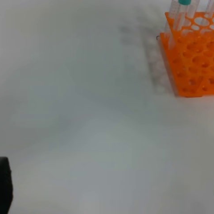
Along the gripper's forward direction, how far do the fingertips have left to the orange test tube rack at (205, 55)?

39.0 cm

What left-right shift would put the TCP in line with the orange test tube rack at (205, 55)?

right 17.8 cm

